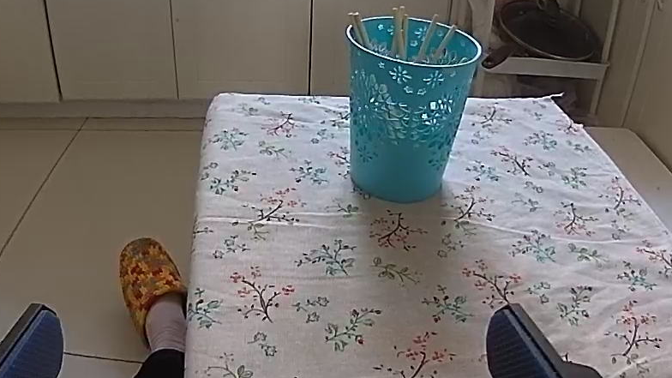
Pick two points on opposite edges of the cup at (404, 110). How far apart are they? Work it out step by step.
True size ≈ 11.1 cm
Edge pixels: (349, 110), (464, 110)
Apparent size = 464 - 349 = 115 px
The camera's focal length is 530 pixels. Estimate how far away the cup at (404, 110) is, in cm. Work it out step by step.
Distance from the camera = focal length × true size / apparent size = 530 × 11.1 / 115 = 51.2 cm
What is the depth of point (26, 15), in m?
1.353
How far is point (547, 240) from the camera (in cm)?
46.8
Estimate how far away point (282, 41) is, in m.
1.379
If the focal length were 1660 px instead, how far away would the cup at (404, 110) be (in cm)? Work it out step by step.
Distance from the camera = focal length × true size / apparent size = 1660 × 11.1 / 115 = 160.2 cm
